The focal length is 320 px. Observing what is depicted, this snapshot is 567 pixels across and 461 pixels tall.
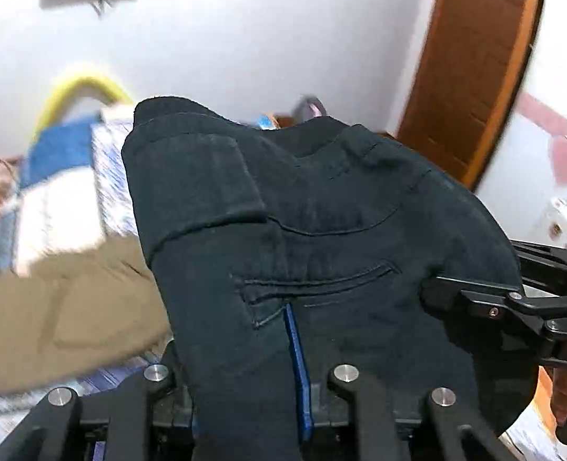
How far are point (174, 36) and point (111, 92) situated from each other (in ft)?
1.235

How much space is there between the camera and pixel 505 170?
1165 millimetres

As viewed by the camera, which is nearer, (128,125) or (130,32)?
(128,125)

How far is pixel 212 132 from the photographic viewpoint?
13.4 cm

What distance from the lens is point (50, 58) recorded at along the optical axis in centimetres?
92.7

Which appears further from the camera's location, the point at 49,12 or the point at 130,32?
the point at 130,32

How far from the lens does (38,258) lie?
36.5 cm

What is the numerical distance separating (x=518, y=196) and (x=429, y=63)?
4.283 feet

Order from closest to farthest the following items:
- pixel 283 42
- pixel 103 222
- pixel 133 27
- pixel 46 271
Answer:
pixel 46 271, pixel 103 222, pixel 133 27, pixel 283 42

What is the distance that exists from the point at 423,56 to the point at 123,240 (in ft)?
7.737

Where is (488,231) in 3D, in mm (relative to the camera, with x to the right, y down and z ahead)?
(122, 1, 163)

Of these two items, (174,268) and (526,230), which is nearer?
(174,268)

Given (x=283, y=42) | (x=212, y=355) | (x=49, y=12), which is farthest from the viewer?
(x=283, y=42)

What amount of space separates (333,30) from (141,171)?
6.204ft

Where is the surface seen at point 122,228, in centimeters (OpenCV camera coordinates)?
(-26.1, -0.4, 48.1)

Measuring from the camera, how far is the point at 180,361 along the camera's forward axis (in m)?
0.079

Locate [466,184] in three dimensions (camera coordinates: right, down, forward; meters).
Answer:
(0.867, -0.211, 1.340)

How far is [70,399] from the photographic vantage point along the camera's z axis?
0.189ft

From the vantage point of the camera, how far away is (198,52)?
1308 millimetres

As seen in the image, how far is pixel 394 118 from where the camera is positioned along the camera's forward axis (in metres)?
2.367

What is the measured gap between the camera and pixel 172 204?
0.347ft

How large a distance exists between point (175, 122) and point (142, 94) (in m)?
1.429

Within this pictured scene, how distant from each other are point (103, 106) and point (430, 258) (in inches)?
57.92
